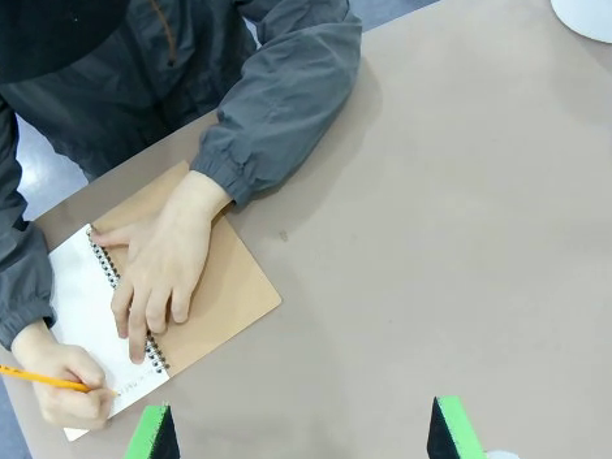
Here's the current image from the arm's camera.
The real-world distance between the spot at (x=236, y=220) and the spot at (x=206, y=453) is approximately 9.6 inches.
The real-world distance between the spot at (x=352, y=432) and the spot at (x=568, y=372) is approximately 9.0 inches.
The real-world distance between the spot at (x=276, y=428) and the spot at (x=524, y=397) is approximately 9.7 inches.
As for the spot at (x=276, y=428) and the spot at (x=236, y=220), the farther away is the spot at (x=236, y=220).
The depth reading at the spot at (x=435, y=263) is 18.4 inches.
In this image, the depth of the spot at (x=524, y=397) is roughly 16.2 inches.
